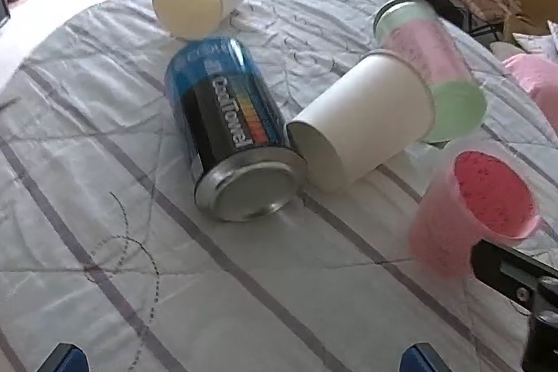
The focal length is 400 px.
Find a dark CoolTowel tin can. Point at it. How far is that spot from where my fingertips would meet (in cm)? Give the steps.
Where the fingertips would meet: pixel (240, 339), depth: about 13.1 cm
Dark CoolTowel tin can: pixel (248, 173), depth: about 20.2 cm
Ahead = object depth - fingertip depth = 20.2 - 13.1 = 7.1 cm
Right of the fingertips: about 0.4 cm
Down from the fingertips: about -6.5 cm
Straight-line distance = sqrt(ahead^2 + right^2 + down^2) = sqrt(7.1^2 + 0.4^2 + (-6.5)^2) = 9.6 cm
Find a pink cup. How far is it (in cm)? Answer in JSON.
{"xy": [477, 197], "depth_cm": 22.2}
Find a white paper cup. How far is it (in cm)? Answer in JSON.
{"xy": [379, 109], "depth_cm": 22.9}
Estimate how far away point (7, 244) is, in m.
0.224
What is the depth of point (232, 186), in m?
0.207
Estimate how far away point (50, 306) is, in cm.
20.7
